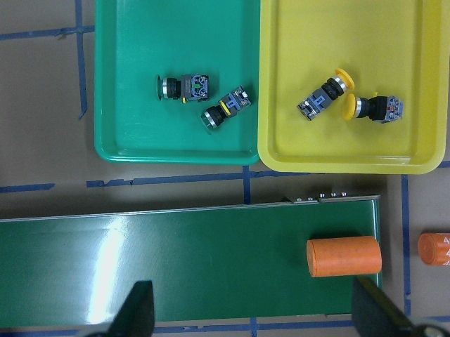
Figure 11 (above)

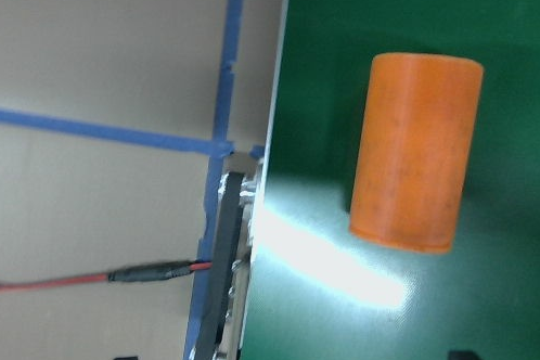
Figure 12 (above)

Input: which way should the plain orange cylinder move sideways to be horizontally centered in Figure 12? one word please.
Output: Left.
